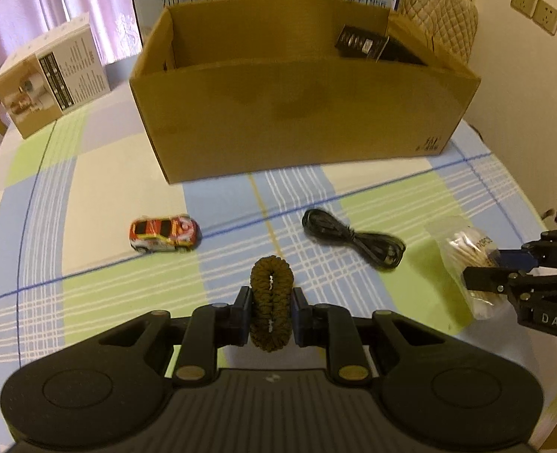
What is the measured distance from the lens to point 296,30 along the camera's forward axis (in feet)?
1.075

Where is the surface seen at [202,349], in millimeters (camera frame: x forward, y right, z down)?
(71, -21, 34)

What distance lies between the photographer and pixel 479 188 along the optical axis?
0.294 meters

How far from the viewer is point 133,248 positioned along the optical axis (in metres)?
0.231

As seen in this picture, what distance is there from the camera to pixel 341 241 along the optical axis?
0.777ft

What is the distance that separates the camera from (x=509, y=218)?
0.893 feet

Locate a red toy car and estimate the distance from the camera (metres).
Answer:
[163, 233], 0.222 metres

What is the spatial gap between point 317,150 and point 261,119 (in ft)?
0.241

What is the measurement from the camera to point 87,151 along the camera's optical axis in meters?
0.290

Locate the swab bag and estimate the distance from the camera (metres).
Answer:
(463, 250), 0.173 metres

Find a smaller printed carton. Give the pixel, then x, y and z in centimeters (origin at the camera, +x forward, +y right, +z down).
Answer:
[52, 89], at (27.8, -34.3, -21.0)

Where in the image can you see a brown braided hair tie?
(272, 282)

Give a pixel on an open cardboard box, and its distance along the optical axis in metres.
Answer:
(302, 112), 0.220 metres

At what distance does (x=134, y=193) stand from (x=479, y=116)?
3.281ft

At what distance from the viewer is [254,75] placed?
0.180m

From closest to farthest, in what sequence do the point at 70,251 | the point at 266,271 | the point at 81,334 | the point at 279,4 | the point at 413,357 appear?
the point at 413,357, the point at 266,271, the point at 81,334, the point at 70,251, the point at 279,4

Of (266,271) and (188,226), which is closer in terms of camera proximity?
(266,271)

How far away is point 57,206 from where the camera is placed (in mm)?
247

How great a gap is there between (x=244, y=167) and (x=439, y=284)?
0.221 meters

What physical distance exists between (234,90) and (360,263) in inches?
6.94

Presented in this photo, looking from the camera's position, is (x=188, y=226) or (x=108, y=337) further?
(x=188, y=226)

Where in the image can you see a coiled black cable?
(355, 238)

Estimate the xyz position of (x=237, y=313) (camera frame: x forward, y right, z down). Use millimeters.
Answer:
(106, -16, 34)
